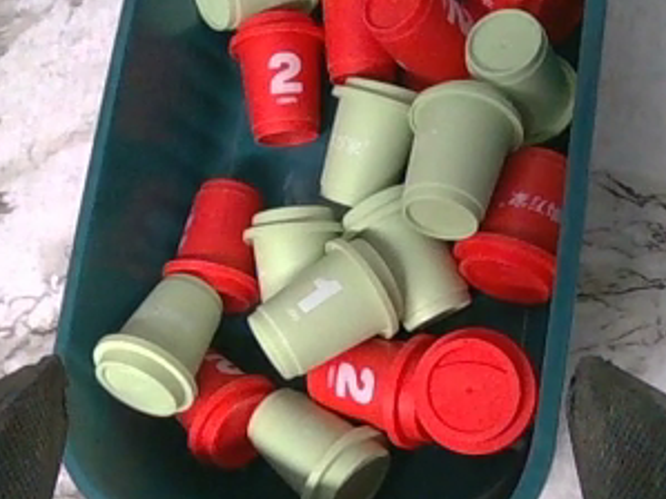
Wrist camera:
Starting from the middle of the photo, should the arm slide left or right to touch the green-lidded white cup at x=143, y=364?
left
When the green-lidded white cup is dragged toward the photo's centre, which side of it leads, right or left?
right
